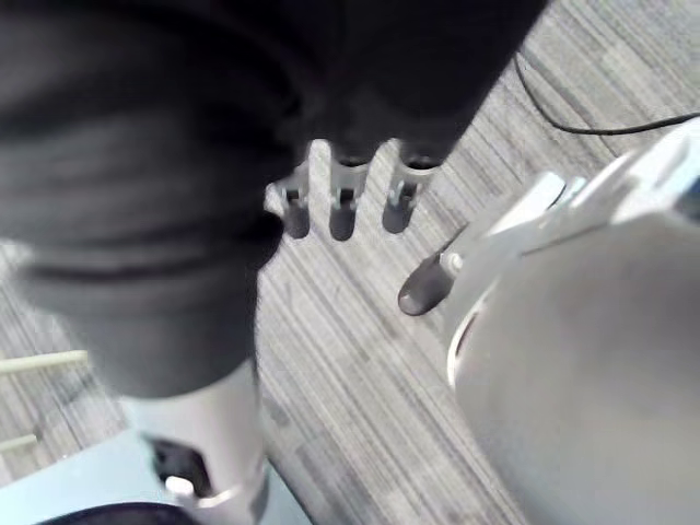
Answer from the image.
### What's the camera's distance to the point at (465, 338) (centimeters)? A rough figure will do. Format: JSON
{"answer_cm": 16}

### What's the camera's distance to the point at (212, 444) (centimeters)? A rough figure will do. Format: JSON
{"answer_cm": 7}

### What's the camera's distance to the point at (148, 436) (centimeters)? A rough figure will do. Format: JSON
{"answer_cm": 6}

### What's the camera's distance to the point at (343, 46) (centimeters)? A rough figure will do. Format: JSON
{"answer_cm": 6}

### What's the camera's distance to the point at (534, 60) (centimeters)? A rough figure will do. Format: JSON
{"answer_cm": 53}

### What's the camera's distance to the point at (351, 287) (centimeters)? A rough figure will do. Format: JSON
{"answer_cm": 62}

